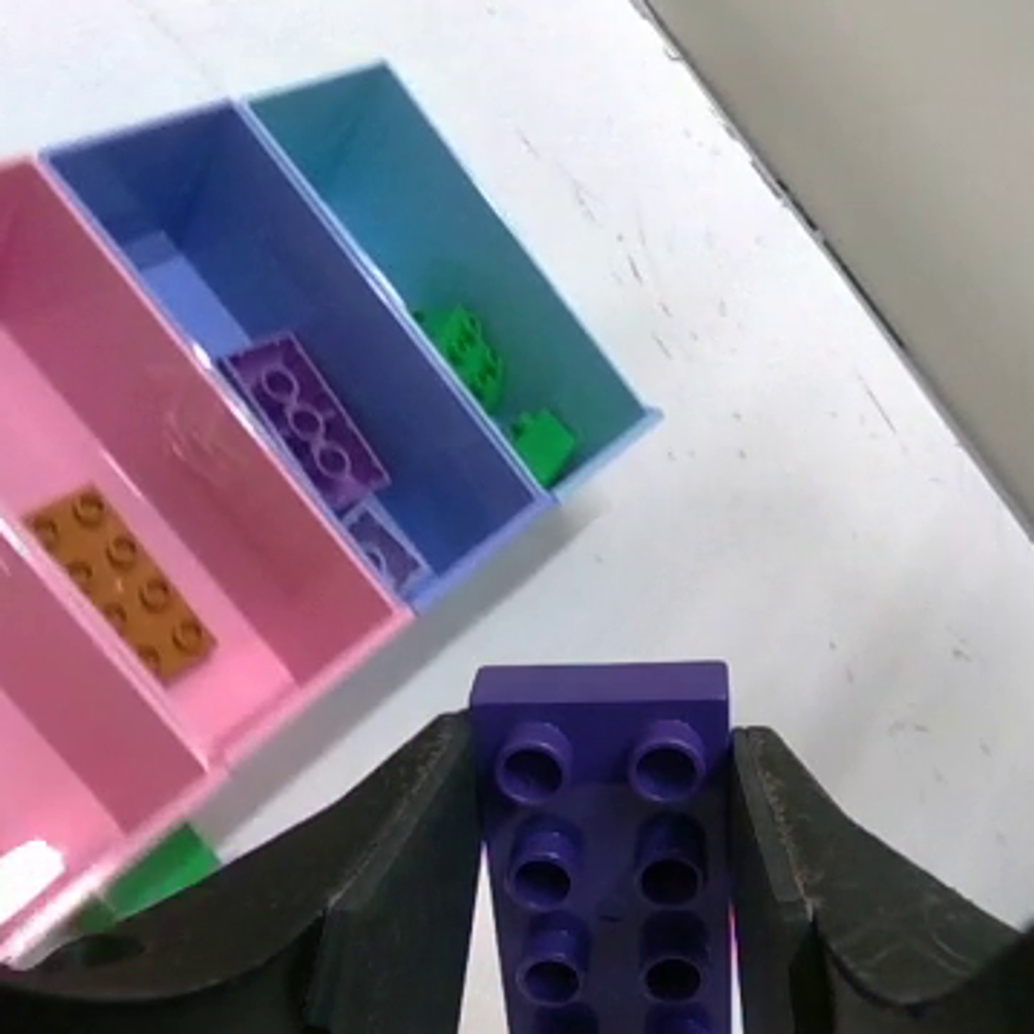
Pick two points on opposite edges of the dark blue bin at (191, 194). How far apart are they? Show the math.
Actual span ≈ 17.4 cm
Edge pixels: (136, 128), (482, 555)
Span in the image = √((482 - 136)² + (555 - 128)²) = 550 px
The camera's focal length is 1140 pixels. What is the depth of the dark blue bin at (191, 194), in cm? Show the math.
Distance from the camera = focal length × actual span / span in the image = 1140 × 17.4 / 550 = 36.1 cm
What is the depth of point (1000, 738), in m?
0.65
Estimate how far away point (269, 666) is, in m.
0.38
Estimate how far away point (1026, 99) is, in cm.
69.0
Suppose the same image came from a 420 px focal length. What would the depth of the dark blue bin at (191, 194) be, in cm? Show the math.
Distance from the camera = focal length × actual span / span in the image = 420 × 17.4 / 550 = 13.3 cm
